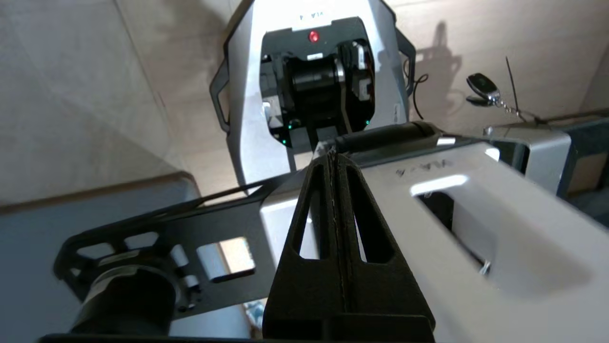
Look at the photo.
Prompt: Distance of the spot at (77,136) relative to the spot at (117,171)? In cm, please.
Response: 18.5 centimetres.

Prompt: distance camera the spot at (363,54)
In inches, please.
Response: 34.2 inches.

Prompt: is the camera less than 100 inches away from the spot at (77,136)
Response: Yes.

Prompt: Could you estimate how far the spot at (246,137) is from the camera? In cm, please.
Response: 92.1 centimetres.

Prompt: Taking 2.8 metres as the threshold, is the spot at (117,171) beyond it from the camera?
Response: No.

